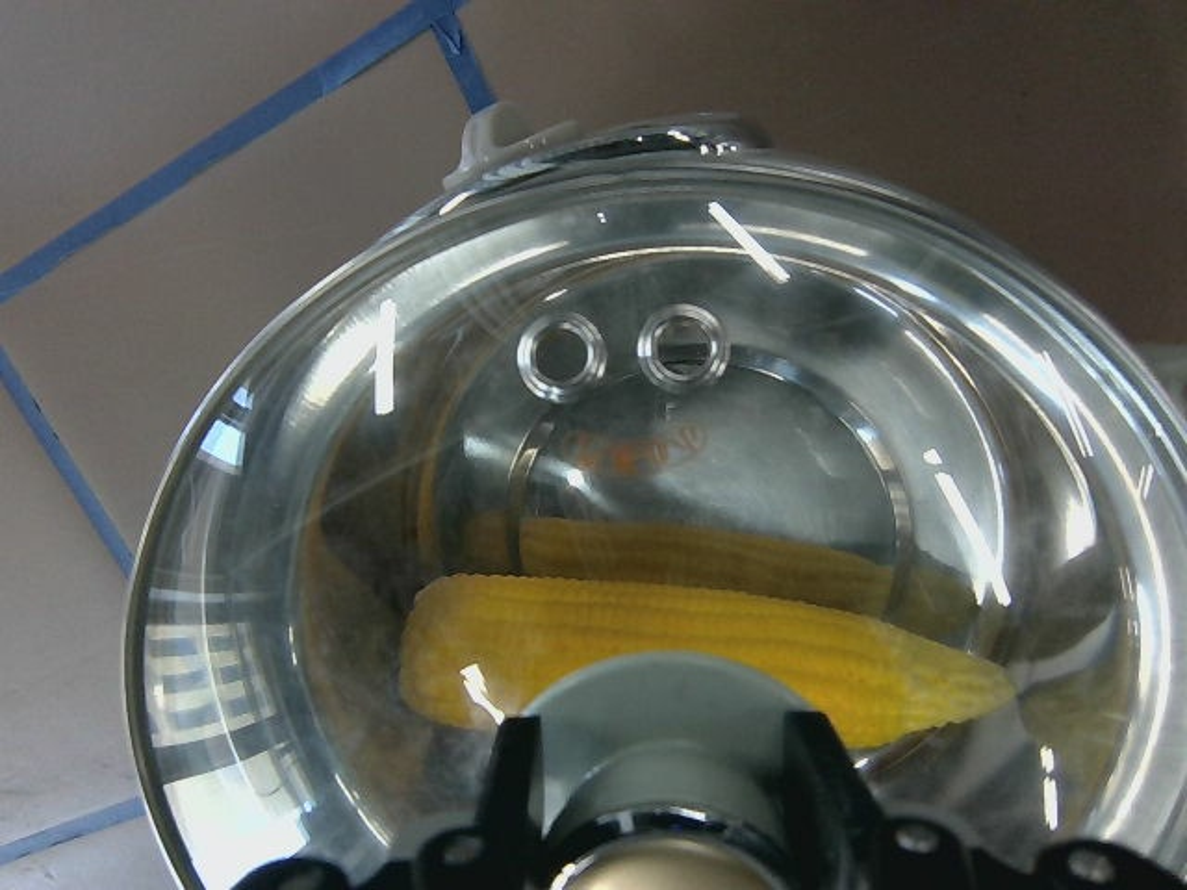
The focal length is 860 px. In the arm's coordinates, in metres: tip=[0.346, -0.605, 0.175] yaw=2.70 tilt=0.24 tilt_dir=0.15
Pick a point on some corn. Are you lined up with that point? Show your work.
Corn: at (492, 640)
Where the gripper would land: (714, 532)
Error right in the image ~ -0.065 m
Error up in the image ~ -0.024 m
Image right, in the arm's axes = (cos(yaw), sin(yaw)) = (cos(2.70), sin(2.70)) = (-0.904, 0.427)
Image up, in the arm's axes = (-sin(yaw), cos(yaw)) = (-0.427, -0.904)
Move = error right * image right + error up * image up = -0.065 * (-0.904, 0.427) + (-0.024) * (-0.427, -0.904) = (0.069, -0.006) m
Goal = tip + move = (0.346, -0.605) + (0.069, -0.006) = (0.415, -0.611) m
Distance to move = sqrt(0.069**2 + (-0.006)**2) = 0.069 m
Lined up (within 0.02 m)? 0.069 >= 0.02, so no
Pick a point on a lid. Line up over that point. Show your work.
Lid: at (739, 369)
Where the gripper would land: (714, 532)
Error right in the image ~ 0.008 m
Error up in the image ~ 0.057 m
Image right, in the arm's axes = (cos(yaw), sin(yaw)) = (cos(2.70), sin(2.70)) = (-0.904, 0.427)
Image up, in the arm's axes = (-sin(yaw), cos(yaw)) = (-0.427, -0.904)
Move = error right * image right + error up * image up = 0.008 * (-0.904, 0.427) + 0.057 * (-0.427, -0.904) = (-0.032, -0.048) m
Goal = tip + move = (0.346, -0.605) + (-0.032, -0.048) = (0.314, -0.653) m
Distance to move = sqrt((-0.032)**2 + (-0.048)**2) = 0.058 m
Lined up to begin with (within 0.02 m)? 0.058 >= 0.02, so no
